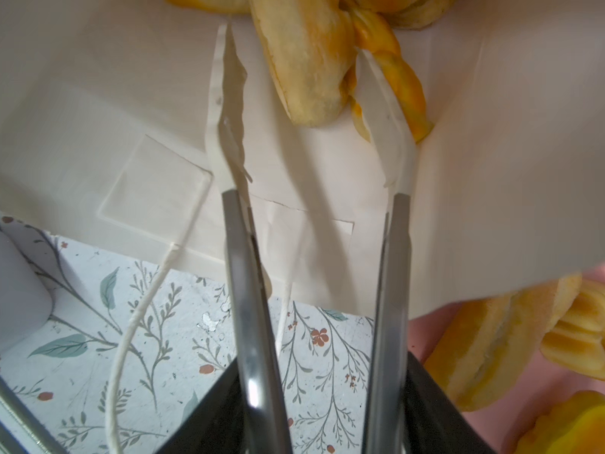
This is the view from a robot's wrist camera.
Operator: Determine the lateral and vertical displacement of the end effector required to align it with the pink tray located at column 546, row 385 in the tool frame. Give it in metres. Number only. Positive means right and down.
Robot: [0.235, 0.178]
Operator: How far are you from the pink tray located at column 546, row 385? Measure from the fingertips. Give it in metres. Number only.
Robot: 0.311
